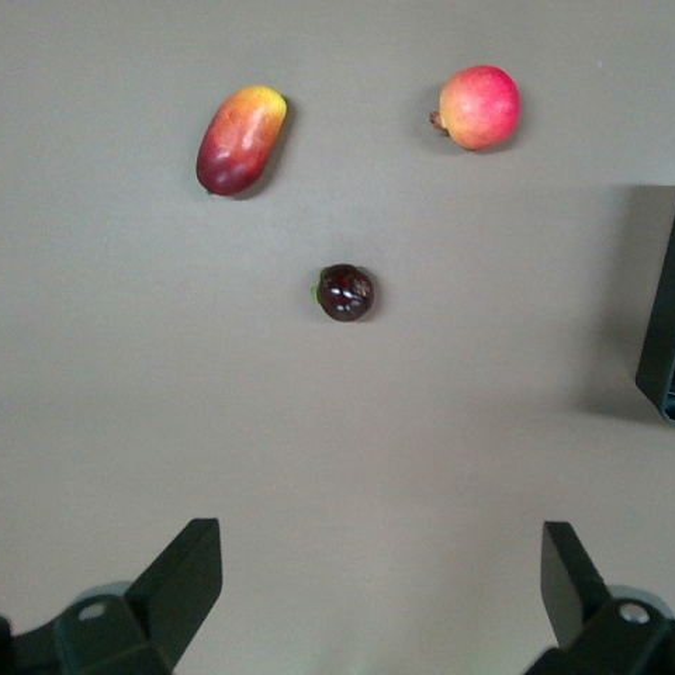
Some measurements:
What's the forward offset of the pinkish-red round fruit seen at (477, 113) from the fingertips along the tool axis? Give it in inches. ~14.3 inches
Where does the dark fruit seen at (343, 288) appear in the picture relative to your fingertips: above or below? above
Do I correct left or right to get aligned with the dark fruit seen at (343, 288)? left
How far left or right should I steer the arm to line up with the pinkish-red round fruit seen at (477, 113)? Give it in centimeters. 6.7 centimeters to the right
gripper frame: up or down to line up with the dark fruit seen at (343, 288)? up
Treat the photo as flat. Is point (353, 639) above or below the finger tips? below
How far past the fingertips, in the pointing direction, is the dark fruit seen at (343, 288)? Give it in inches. ~15.7 inches
